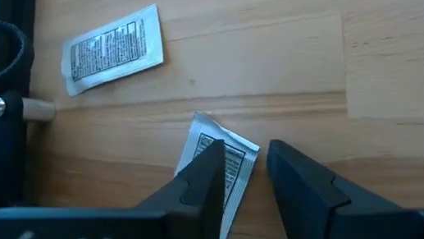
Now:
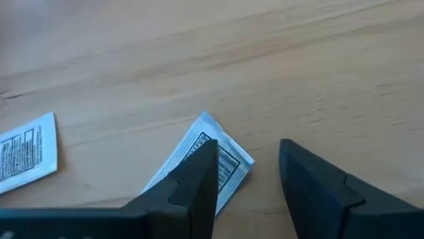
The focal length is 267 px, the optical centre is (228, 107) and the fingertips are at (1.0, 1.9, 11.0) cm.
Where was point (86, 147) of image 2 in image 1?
[192, 42]
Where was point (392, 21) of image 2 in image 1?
out of view
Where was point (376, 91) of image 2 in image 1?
out of view
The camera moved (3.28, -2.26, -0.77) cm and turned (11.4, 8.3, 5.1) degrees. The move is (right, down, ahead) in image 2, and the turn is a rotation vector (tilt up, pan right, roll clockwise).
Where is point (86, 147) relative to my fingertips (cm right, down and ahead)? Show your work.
In image 1: (192, 42)
Lens distortion: small
With the camera's turn undone = (192, 42) rotated by (-11.4, -8.3, -5.1) degrees = (150, 100)
Parallax in x = 150 − 86 = 64 px
Pixels from centre = 150 − 228 = -78 px
Depth = (focal length × move right − pixels from centre × move ahead) ÷ parallax = (267 × 3.28 − (-78) × (-0.77)) ÷ 64 = (875.76 − 60.06) ÷ 64 = 815.7 ÷ 64 = 12.7 cm
Right of the camera = (x − centre x) × depth ÷ focal length = (86 − 228) × 12.7 ÷ 267 = -6.8 cm
Down from the camera = (y − centre y) × depth ÷ focal length = (147 − 107) × 12.7 ÷ 267 = 1.9 cm
From the fingertips = (right, down, depth) − fingertips = (-6.8, 1.9, 12.7) − (1.0, 1.9, 11.0) = (-7.8, 0.0, 1.7) cm
Between the fingers? no
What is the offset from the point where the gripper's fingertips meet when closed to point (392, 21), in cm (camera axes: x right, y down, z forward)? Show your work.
In image 1: out of view, so can't triangulate
Depth ≈ 10.4 cm
Right of the camera = (x − centre x) × depth ÷ focal length = (392 − 228) × 10.4 ÷ 267 = 6.4 cm
Down from the camera = (y − centre y) × depth ÷ focal length = (21 − 107) × 10.4 ÷ 267 = -3.3 cm
From the fingertips = (right, down, depth) − fingertips = (6.4, -3.3, 10.4) − (1.0, 1.9, 11.0) = (5.4, -5.2, -0.6) cm
Between the fingers? no
